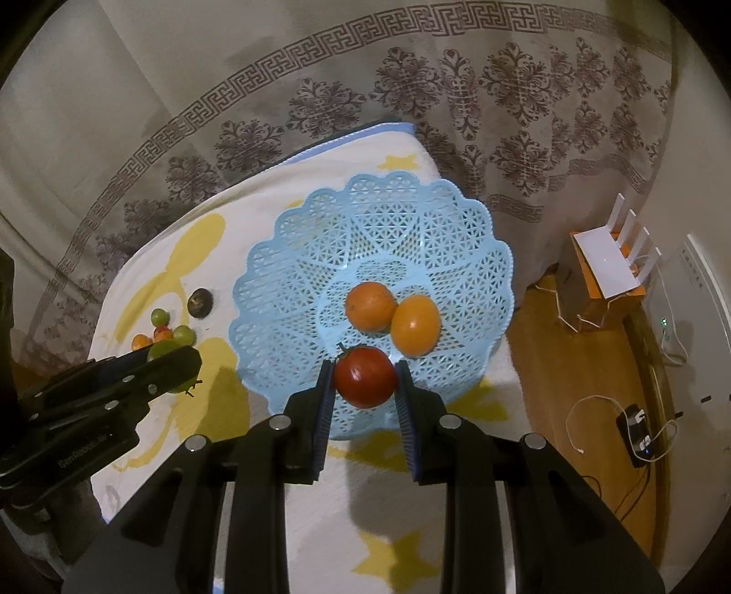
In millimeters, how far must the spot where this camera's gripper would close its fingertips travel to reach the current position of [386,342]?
89

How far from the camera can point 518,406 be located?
0.543ft

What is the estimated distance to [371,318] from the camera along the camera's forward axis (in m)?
0.201

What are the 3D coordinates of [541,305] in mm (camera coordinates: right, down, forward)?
(622, 19, 835)

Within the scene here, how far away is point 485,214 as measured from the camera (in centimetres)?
17.9

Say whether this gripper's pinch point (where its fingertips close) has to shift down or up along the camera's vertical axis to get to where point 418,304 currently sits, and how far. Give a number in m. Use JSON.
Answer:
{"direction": "up", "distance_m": 0.033}

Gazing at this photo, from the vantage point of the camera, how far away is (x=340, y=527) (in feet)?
0.516

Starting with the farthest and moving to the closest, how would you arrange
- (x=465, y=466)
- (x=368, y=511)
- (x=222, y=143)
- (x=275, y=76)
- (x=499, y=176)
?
(x=499, y=176), (x=222, y=143), (x=275, y=76), (x=368, y=511), (x=465, y=466)

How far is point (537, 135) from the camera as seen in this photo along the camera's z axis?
33.7 cm

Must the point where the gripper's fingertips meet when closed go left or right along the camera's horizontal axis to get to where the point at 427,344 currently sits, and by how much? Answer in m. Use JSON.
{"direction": "right", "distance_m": 0.043}

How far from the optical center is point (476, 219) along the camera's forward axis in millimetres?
191

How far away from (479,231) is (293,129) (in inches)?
16.21

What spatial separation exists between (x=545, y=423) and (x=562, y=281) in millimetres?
471

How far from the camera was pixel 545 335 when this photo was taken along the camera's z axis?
78.5 cm

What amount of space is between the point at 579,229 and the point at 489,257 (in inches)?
30.48

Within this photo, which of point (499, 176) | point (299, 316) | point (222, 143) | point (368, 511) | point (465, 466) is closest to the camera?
point (465, 466)

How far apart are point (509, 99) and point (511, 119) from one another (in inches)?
1.52

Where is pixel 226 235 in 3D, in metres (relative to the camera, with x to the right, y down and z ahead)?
(-0.205, -0.097, 0.383)

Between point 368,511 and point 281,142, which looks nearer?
point 368,511

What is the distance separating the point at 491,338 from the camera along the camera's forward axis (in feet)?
0.491

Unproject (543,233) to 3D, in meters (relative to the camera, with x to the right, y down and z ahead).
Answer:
(0.510, -0.186, 0.657)

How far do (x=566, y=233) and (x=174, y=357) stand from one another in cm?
93.6

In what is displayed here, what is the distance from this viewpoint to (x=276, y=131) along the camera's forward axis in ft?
1.401

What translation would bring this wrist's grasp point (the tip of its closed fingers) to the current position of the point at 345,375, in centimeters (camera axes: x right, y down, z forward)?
(-0.8, -0.6, -1.8)

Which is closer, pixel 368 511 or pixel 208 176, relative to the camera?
pixel 368 511

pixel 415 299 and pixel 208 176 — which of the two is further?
pixel 208 176

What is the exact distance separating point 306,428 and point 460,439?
4.6 centimetres
